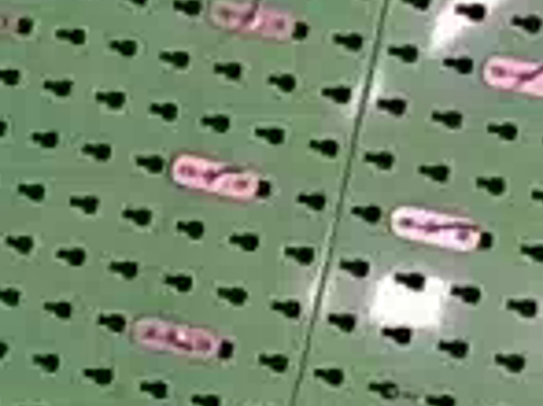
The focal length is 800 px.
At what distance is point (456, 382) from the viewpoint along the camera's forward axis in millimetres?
755

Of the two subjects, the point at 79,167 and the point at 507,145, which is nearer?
the point at 79,167

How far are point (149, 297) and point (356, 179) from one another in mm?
214

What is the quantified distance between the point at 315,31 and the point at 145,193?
0.702 feet

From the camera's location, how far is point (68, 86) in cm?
75.3

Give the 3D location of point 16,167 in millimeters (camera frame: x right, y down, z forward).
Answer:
(-234, -33, 710)

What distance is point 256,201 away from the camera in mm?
741

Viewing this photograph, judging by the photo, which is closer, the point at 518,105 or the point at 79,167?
the point at 79,167

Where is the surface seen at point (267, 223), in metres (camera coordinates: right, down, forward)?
(-0.007, 0.019, 0.742)

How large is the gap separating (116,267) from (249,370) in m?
0.15

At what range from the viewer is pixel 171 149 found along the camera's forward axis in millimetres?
735

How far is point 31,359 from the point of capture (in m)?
0.70

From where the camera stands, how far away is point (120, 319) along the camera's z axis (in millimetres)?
739

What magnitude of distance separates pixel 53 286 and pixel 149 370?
11.7 centimetres

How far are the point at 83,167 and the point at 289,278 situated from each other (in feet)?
0.70

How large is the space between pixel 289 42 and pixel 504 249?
0.866ft

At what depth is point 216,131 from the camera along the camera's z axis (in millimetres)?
740

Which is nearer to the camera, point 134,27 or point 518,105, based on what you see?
point 134,27

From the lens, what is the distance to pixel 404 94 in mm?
771

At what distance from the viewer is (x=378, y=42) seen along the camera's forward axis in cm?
77.2

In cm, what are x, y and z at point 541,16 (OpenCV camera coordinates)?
(23.0, -16.5, 79.7)
